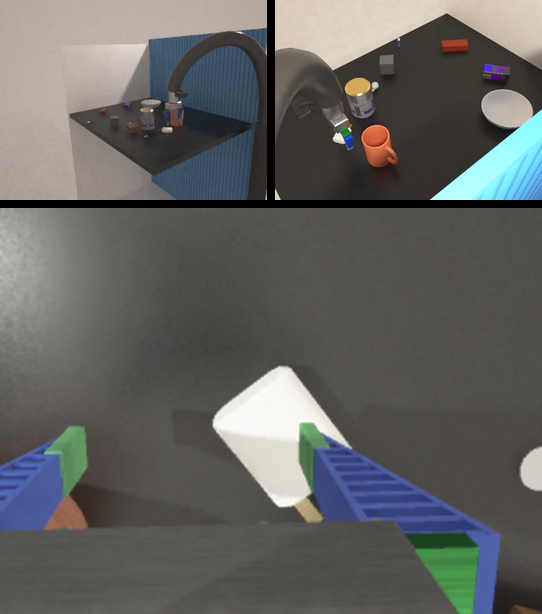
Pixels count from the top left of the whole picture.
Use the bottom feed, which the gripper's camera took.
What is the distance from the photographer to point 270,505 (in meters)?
0.214

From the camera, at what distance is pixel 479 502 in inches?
8.87

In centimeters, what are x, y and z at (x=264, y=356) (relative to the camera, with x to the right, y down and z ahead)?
(-0.3, -2.4, 19.4)

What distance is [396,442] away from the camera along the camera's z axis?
0.696 ft

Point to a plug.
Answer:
(275, 435)

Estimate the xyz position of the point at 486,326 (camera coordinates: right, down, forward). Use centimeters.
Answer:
(9.2, -3.7, 20.1)

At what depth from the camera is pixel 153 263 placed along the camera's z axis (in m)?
0.177

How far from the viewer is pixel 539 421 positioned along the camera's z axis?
8.54 inches

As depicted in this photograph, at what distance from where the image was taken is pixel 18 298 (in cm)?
17.4

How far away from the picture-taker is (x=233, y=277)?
182mm

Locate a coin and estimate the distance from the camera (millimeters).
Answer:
(541, 467), 221 millimeters

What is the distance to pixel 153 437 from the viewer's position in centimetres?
19.8
